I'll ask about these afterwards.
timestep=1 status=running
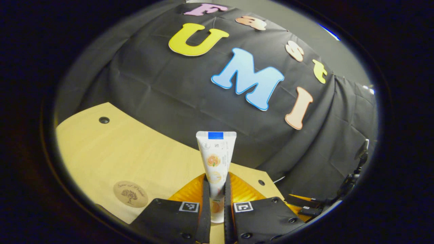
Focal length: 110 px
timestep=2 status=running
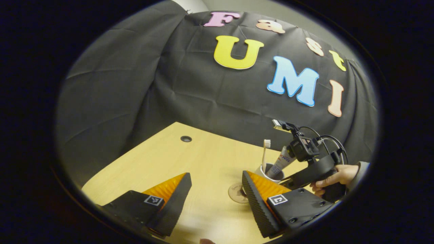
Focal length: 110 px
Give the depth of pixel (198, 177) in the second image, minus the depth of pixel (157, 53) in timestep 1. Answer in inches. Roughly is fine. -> -6
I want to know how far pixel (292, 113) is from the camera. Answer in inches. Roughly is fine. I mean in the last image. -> 27
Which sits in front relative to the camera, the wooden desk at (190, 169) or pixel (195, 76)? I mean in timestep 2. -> wooden desk at (190, 169)
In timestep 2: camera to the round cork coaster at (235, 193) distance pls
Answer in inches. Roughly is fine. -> 11
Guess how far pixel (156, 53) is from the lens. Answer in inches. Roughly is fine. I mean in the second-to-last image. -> 20
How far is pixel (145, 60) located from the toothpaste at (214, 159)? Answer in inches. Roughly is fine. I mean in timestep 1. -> 33
